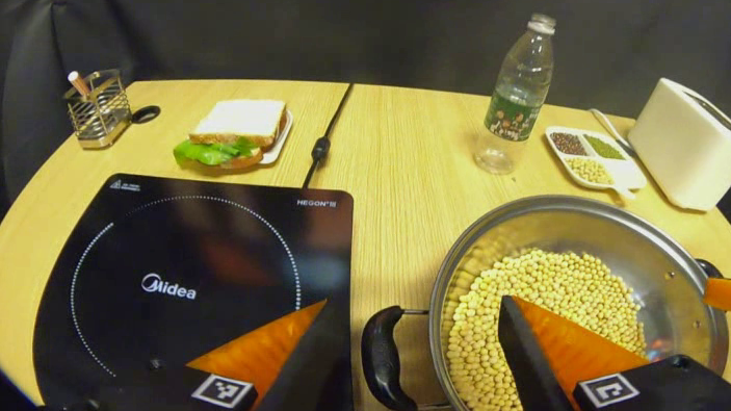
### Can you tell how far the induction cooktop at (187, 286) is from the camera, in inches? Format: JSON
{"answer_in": 8.4}

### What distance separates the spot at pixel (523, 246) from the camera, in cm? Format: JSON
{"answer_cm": 26.1}

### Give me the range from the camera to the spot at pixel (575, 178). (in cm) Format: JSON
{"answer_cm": 36.3}

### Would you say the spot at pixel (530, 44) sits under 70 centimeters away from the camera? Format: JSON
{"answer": true}

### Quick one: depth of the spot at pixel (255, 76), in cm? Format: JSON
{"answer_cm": 64.3}

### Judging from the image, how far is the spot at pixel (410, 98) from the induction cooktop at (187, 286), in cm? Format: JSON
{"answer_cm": 48.8}

